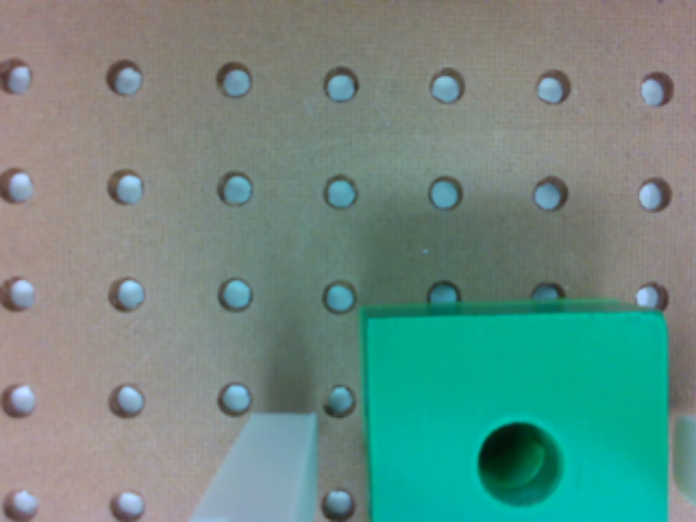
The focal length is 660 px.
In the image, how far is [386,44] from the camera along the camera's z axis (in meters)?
0.159

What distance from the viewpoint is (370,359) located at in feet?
0.430

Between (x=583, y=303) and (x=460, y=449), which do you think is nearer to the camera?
(x=460, y=449)

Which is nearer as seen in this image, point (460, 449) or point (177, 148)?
point (460, 449)

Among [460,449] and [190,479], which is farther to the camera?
[190,479]

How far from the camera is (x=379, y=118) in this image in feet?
0.523

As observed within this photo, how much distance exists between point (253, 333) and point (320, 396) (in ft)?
0.073

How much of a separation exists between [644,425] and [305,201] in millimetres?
87

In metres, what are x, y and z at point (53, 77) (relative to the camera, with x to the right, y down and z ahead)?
(-0.069, -0.042, 0.156)

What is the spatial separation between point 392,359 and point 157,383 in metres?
0.062

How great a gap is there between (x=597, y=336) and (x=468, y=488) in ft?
0.128

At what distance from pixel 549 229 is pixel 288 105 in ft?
0.228

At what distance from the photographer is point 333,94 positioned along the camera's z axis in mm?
161

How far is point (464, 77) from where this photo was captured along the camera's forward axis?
0.524 feet

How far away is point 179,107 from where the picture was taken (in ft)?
0.517

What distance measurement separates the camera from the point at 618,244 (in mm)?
163

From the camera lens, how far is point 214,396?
160 millimetres

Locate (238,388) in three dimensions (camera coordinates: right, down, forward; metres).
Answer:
(-0.027, 0.031, 0.162)

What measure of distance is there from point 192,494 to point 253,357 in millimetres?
36

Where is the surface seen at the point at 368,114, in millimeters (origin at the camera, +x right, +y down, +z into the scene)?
(5, -35, 159)

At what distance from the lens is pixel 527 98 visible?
16.1 cm
